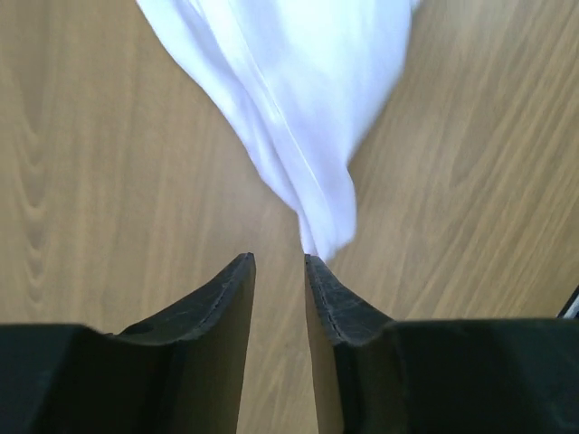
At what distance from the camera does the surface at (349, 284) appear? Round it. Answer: about 26 cm
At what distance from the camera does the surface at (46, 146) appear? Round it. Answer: about 24 cm
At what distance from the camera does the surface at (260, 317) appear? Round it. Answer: about 28 cm
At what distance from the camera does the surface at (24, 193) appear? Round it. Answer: about 26 cm
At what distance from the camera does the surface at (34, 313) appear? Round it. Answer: about 30 cm
